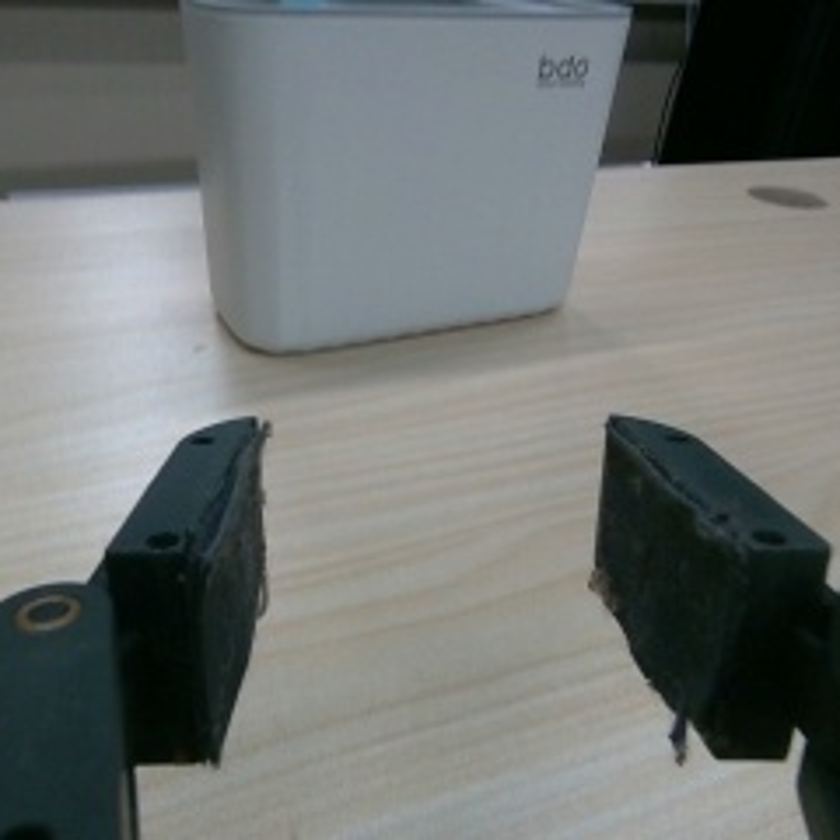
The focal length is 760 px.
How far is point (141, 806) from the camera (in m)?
0.129
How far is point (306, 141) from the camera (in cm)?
23.0
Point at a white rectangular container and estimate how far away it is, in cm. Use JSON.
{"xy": [404, 117], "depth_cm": 23.8}
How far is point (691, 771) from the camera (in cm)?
14.1
